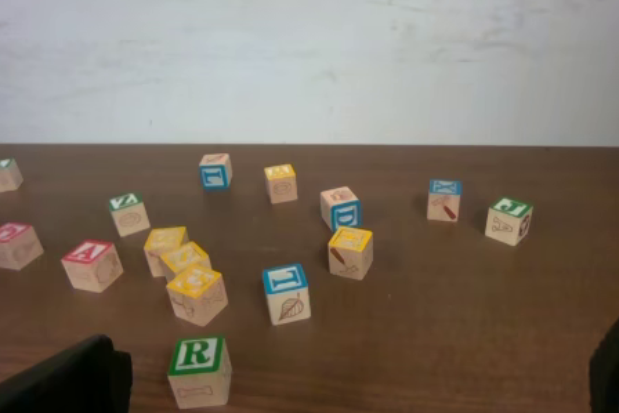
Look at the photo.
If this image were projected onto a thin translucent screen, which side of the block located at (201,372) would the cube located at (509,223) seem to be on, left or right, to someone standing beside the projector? Right.
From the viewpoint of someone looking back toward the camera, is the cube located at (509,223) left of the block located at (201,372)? Yes.
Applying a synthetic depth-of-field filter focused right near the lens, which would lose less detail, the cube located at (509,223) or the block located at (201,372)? The block.
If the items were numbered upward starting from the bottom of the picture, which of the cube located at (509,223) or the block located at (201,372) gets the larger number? The cube.
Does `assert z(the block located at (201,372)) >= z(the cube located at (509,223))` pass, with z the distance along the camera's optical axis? No.
